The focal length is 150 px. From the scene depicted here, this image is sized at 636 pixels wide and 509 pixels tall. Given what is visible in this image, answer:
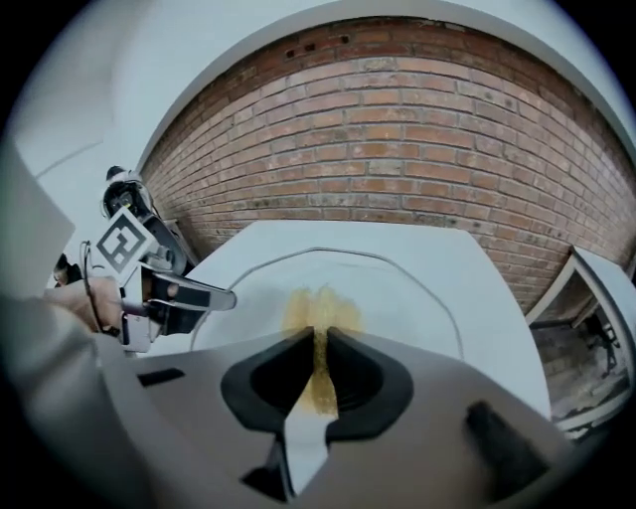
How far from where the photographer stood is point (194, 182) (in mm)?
810

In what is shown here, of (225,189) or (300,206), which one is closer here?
(300,206)

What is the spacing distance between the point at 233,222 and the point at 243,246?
57.1 cm

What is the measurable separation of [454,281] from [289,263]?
36.2cm

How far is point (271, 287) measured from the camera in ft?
0.976

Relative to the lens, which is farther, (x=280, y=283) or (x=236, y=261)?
(x=236, y=261)

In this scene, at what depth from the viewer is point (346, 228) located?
1.526 feet

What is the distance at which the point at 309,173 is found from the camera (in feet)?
1.816

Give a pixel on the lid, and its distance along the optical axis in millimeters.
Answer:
[407, 289], 247 millimeters

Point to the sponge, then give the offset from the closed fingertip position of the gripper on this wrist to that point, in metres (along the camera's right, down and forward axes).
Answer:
(316, 313), offset (0.004, -0.004, 0.011)

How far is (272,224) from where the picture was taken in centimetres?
57.5

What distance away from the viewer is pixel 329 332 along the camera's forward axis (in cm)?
9.9

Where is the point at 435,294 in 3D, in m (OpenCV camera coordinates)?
(0.208, 0.074, 0.227)

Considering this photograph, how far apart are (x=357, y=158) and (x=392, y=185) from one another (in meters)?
0.155

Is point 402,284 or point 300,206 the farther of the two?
point 300,206

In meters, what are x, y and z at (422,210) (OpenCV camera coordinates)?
(0.383, -0.163, 0.486)

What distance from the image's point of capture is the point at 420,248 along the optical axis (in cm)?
33.8

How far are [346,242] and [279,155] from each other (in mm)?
467

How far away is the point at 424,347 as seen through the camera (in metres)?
0.164
